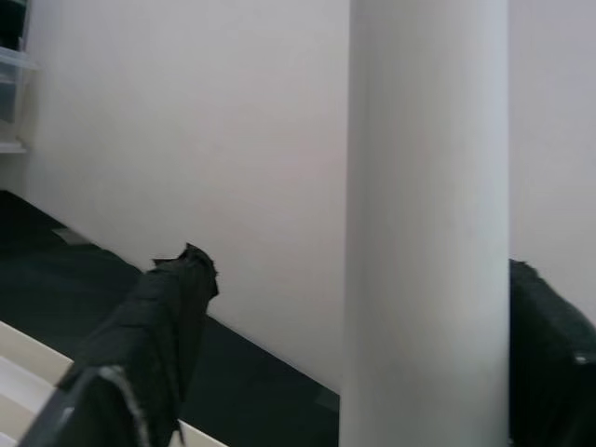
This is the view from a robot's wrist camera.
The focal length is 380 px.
Tell me the distance between the camera and the spot at 273,285. [metres] About 0.518 metres.
What distance separates the spot at 511,361 from the camera in metres? About 0.075 metres.
camera to the spot at 386,297 distance pls
[metres] About 0.070 metres.
